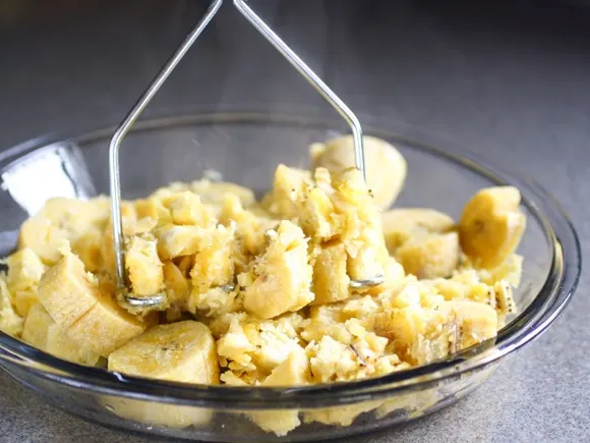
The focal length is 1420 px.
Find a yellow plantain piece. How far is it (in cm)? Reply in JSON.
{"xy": [280, 275], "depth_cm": 50.6}
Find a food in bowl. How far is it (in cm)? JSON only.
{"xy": [268, 279], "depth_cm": 50.9}
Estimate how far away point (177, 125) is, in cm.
68.9
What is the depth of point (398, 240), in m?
0.602
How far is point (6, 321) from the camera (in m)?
0.551
